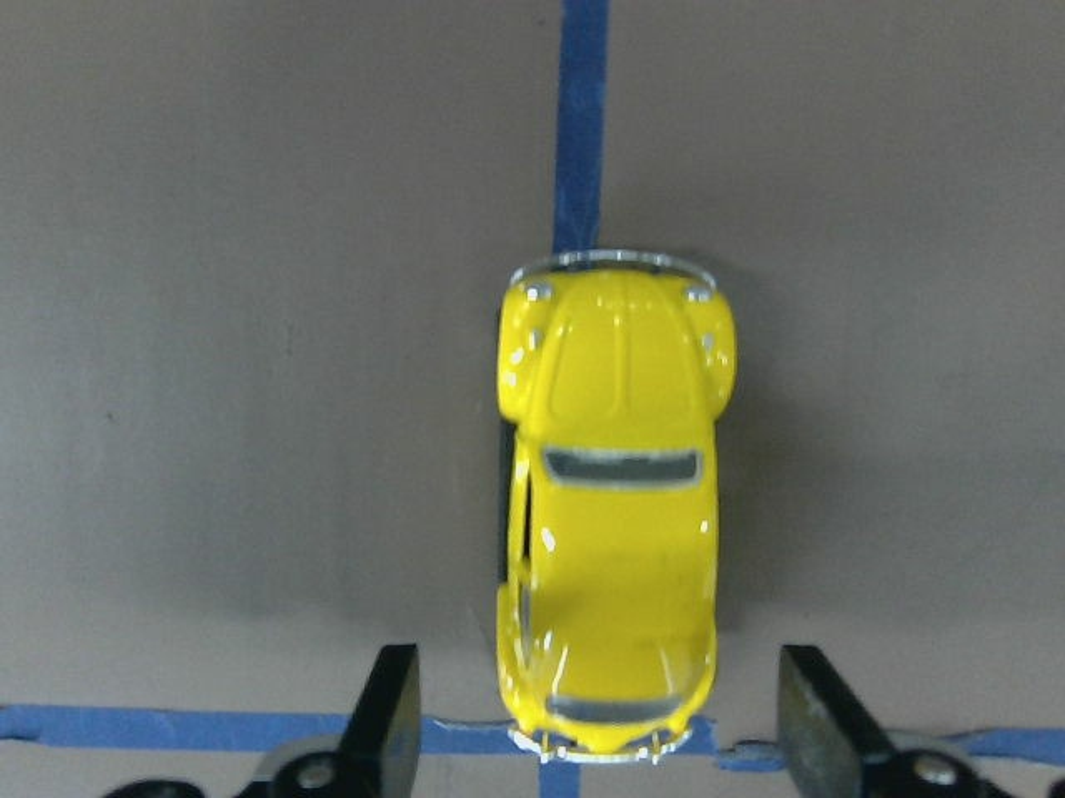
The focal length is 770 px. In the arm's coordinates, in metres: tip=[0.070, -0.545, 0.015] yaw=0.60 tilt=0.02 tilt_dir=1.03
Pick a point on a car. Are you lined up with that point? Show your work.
Car: at (614, 516)
Spot straight below the gripper: (596, 678)
Error right in the image ≈ 0.001 m
Error up in the image ≈ 0.039 m
Image right, in the arm's axes = (cos(yaw), sin(yaw)) = (cos(0.60), sin(0.60)) = (0.825, 0.565)
Image up, in the arm's axes = (-sin(yaw), cos(yaw)) = (-0.565, 0.825)
Move = error right · image right + error up · image up = 0.001 · (0.825, 0.565) + 0.039 · (-0.565, 0.825) = (-0.021, 0.033) m
Goal = tip + move = (0.070, -0.545) + (-0.021, 0.033) = (0.049, -0.512) m
Length of the move = √((-0.021)² + 0.033²) = 0.039 m
Lined up (within 0.02 m)? 0.039 ≥ 0.02, so no
